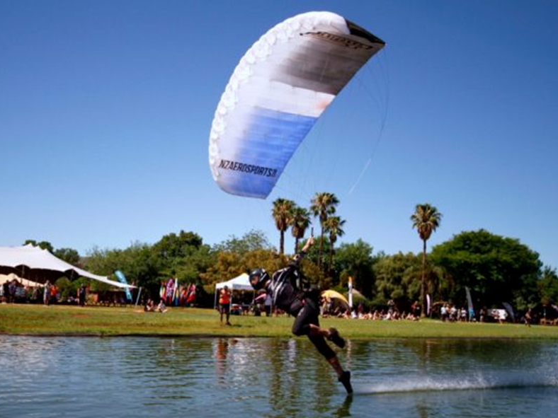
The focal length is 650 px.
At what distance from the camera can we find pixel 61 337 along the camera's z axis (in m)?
18.7

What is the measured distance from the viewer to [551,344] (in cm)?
2882

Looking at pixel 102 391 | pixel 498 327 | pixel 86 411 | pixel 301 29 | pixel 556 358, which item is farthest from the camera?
pixel 498 327

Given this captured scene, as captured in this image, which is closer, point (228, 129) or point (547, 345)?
point (228, 129)

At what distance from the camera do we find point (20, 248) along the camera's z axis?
51637 millimetres

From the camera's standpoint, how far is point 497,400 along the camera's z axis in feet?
34.1

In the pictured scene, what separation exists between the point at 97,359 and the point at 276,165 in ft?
19.0

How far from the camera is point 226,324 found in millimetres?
29380

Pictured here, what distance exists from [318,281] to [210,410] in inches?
2495

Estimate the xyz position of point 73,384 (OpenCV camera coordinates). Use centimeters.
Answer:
(-323, 276, 1029)

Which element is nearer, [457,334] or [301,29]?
[301,29]

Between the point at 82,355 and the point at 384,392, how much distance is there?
7.03 m

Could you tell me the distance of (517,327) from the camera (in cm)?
5289

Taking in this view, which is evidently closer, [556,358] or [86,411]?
[86,411]

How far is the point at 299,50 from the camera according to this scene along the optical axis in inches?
577

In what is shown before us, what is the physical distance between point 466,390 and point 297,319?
129 inches

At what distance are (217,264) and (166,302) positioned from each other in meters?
8.81

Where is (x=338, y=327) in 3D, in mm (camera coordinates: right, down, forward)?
(2950, 5932, 32493)

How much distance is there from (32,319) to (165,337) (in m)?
7.62

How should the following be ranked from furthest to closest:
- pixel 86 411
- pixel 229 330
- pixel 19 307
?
pixel 19 307
pixel 229 330
pixel 86 411

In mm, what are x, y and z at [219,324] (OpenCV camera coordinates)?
(-2685, 5212, 29322)

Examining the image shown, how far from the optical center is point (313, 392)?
10579 mm

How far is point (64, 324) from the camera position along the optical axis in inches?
925
